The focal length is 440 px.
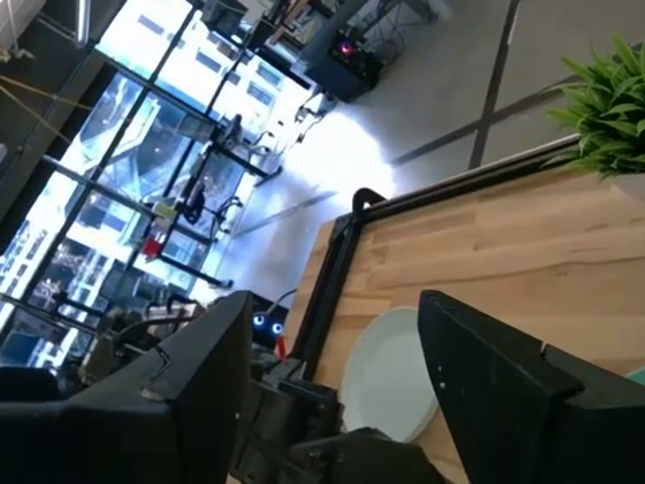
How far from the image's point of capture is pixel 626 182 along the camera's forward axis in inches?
14.86

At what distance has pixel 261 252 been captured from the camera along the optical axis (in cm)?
388.8

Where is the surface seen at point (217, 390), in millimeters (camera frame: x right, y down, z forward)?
(-18, 25, 72)

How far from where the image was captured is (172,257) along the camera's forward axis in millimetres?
4318

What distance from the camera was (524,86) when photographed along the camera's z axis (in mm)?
2018

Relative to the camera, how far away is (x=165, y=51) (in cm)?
448.1

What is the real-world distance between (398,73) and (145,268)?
2.873m

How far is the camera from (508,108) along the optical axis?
2.035 metres

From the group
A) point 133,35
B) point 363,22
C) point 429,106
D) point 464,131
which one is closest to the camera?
point 464,131

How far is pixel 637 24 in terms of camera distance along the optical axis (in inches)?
64.95

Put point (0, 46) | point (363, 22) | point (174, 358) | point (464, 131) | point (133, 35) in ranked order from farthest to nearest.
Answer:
1. point (133, 35)
2. point (0, 46)
3. point (363, 22)
4. point (464, 131)
5. point (174, 358)

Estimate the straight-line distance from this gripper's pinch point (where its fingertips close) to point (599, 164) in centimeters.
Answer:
34.1

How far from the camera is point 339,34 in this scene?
345.1 cm

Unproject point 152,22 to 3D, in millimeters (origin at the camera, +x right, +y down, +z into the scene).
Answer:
(-1771, -2288, 4424)

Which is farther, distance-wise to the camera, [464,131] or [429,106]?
[429,106]

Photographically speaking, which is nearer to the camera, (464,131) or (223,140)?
(464,131)

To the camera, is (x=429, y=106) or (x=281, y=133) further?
(x=281, y=133)

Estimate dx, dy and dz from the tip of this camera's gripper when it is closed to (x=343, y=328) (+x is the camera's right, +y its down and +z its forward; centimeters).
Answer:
(2.9, 12.9, 63.5)

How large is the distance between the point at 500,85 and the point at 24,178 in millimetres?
4065

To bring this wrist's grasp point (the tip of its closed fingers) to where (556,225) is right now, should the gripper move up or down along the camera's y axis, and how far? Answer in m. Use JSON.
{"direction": "up", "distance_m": 0.036}

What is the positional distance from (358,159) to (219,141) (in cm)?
204.4

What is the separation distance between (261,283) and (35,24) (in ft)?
11.061

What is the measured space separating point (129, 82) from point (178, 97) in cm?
49.1

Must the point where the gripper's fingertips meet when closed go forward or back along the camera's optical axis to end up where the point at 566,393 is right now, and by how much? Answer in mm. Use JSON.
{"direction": "back", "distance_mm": 48}

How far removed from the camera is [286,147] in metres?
4.752

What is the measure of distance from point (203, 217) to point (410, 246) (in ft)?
13.366

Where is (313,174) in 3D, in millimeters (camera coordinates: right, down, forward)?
(-80, -583, 3752)
